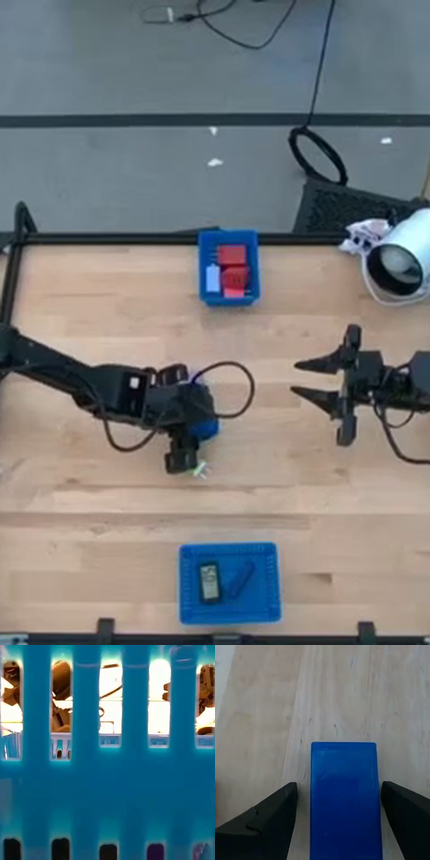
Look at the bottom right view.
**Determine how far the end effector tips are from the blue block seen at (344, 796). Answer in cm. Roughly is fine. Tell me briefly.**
I'd put it at 2 cm.

